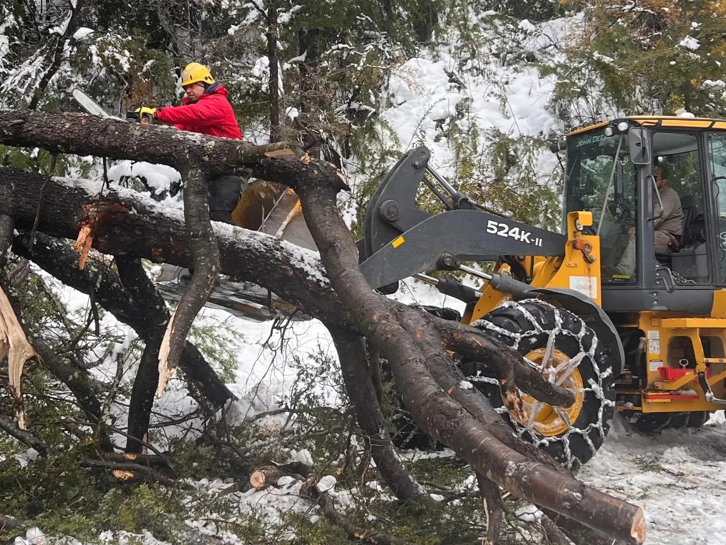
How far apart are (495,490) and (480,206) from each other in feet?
11.5

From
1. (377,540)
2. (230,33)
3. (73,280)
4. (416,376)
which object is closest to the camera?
(416,376)

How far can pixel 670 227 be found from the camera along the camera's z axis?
5.85 m

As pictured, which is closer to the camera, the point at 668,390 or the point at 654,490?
the point at 654,490

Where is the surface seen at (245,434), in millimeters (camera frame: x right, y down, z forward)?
(-791, 1086, 4651)

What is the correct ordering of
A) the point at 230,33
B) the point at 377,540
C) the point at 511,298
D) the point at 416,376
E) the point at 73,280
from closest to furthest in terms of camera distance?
the point at 416,376
the point at 377,540
the point at 73,280
the point at 511,298
the point at 230,33

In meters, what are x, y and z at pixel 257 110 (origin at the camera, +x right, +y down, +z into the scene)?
(-1.43, -2.18, 9.33)

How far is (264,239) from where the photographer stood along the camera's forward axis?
157 inches

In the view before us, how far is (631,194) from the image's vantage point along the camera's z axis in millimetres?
5559

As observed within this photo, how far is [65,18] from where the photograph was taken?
9694 mm

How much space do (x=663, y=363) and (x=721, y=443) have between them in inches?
55.9

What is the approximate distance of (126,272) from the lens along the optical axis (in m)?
4.18

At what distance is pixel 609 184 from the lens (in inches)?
223

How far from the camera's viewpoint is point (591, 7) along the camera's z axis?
38.3ft

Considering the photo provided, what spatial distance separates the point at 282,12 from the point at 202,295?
7553 millimetres

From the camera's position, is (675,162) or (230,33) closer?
(675,162)

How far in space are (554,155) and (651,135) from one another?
565 centimetres

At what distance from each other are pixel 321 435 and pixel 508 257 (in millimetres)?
2358

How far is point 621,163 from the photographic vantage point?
5.62 metres

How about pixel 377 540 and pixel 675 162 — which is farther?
pixel 675 162

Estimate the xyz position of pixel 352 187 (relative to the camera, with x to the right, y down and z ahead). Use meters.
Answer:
(-0.15, -1.20, 9.71)

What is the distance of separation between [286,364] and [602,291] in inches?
116

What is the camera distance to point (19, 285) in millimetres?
4077
